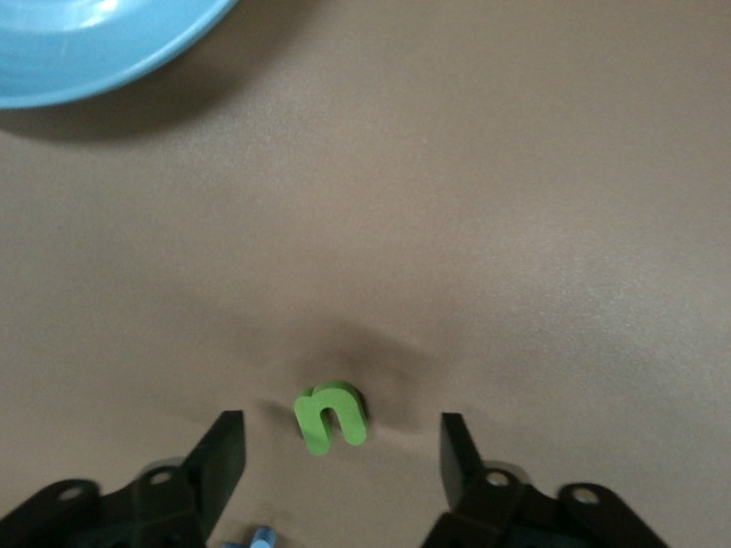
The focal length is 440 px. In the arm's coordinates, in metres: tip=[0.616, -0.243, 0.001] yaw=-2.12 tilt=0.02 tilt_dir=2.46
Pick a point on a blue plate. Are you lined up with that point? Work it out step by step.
Blue plate: at (66, 50)
Where the gripper would land: (342, 437)
Offset right in the picture ≈ -0.088 m
Offset up in the picture ≈ 0.141 m
Picture right, in the arm's axes = (cos(yaw), sin(yaw)) = (cos(-2.12), sin(-2.12)) = (-0.522, -0.853)
Picture up, in the arm's axes = (-sin(yaw), cos(yaw)) = (0.853, -0.522)
Move = offset right * picture right + offset up * picture up = -0.088 * (-0.522, -0.853) + 0.141 * (0.853, -0.522) = (0.166, 0.001) m
New position = tip + move = (0.616, -0.243) + (0.166, 0.001) = (0.782, -0.242) m
Length of the move = sqrt(0.166^2 + 0.001^2) = 0.166 m
Lined up (within 0.02 m)? 0.166 >= 0.02, so no
